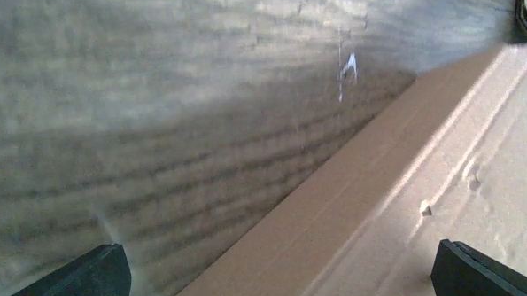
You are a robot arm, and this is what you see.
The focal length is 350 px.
three-part end effector move to the box near (457,162) ... Right: 6.4cm / up: 1.1cm / forward: 3.7cm.
